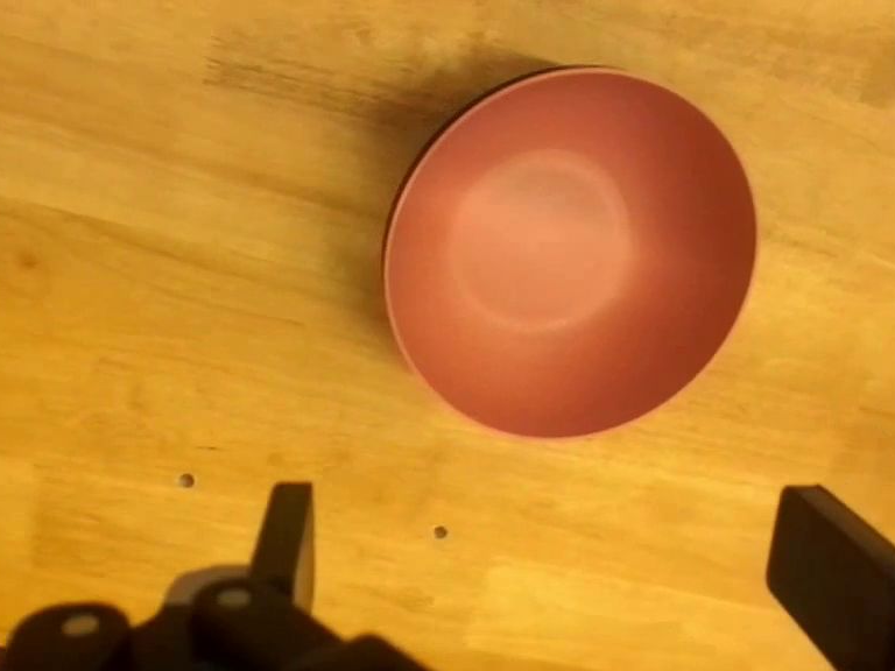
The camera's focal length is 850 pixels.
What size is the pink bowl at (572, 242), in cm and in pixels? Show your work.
True size ≈ 17.5 cm
Opposite edges: (433, 388), (705, 116)
Apparent size = √((705 - 433)² + (388 - 116)²) = 385 px
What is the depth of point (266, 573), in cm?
12.4
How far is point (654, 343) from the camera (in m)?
0.449
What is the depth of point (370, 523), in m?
0.535
